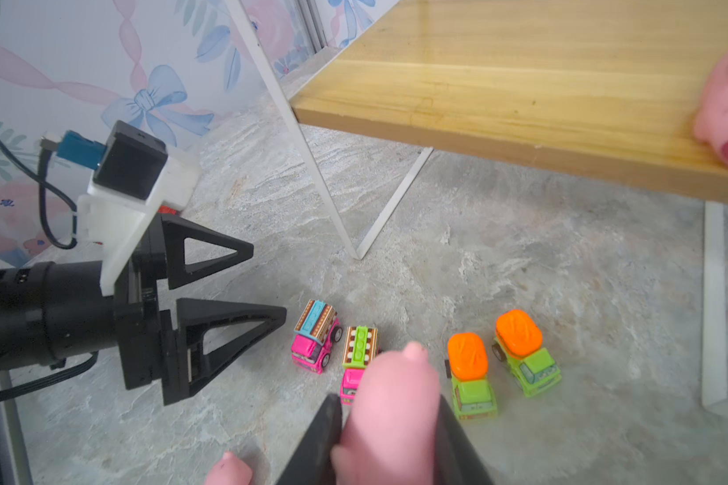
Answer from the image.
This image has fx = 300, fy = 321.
Input: teleop here, will the pink truck at pixel (317, 328) fit between the pads at 0.7 inches open? Answer in JSON.
Output: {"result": false}
Input: Distance from the pink pig at pixel (382, 457) to the pink truck at pixel (317, 328) (inches)? Roughly is fine. Answer in JSON.
Output: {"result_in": 7}
Input: hey which is further back, the pink truck at pixel (317, 328) or the pink pig at pixel (382, 457)
Answer in JSON.
Output: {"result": "pink truck"}
